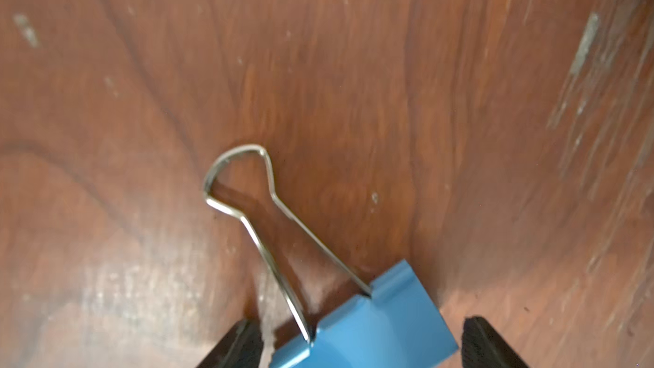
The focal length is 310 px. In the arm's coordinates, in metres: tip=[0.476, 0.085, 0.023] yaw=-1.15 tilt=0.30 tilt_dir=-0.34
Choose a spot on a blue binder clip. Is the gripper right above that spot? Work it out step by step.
Blue binder clip: pixel (344, 367)
Spot straight below the gripper: (365, 339)
Gap right in the picture: about -0.006 m
Gap up in the picture: about -0.007 m
Picture right, in the arm's axes = (cos(yaw), sin(yaw)) = (cos(-1.15), sin(-1.15)) = (0.408, -0.913)
Picture up, in the arm's axes = (-sin(yaw), cos(yaw)) = (0.913, 0.408)
Move = gap right * picture right + gap up * picture up = -0.006 * (0.408, -0.913) + (-0.007) * (0.913, 0.408) = (-0.009, 0.003) m
Target = tip + move = (0.476, 0.085) + (-0.009, 0.003) = (0.467, 0.088) m
Distance to move = sqrt((-0.009)^2 + 0.003^2) = 0.009 m
Lined up (within 0.02 m)? 0.009 < 0.02, so yes
